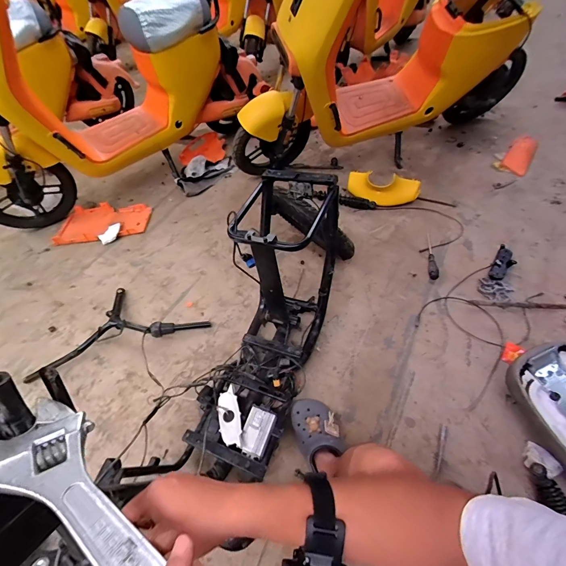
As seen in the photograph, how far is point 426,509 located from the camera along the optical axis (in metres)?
0.300

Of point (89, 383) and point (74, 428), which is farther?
point (89, 383)

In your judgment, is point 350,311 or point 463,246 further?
point 463,246

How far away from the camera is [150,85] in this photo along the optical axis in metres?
1.425

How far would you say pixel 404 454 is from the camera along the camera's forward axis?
77.8cm

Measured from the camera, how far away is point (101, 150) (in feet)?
4.615

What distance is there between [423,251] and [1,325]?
158.9 cm

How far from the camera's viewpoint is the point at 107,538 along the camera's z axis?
0.249 m

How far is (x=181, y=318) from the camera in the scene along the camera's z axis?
1.099 m

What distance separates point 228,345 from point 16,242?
1206 millimetres

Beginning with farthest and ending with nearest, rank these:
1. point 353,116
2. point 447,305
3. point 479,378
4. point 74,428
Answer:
point 353,116
point 447,305
point 479,378
point 74,428

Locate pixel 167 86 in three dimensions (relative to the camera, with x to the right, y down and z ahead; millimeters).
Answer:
(-509, -869, 1399)

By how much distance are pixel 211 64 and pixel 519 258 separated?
4.987 ft

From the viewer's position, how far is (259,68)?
7.630 feet

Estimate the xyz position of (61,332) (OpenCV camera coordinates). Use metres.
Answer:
(-0.774, 0.174, 1.107)

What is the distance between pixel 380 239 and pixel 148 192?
3.801 feet

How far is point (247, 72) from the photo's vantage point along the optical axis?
1645 mm

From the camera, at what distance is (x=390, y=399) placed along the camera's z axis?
86.1 cm

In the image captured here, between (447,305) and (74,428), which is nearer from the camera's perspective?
(74,428)

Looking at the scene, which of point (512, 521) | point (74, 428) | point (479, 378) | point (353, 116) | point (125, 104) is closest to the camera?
point (512, 521)

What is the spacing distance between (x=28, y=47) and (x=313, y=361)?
193.7 centimetres

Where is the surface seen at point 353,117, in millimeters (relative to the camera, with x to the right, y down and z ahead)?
(311, -732, 1401)

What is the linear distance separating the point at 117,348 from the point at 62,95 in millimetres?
1512
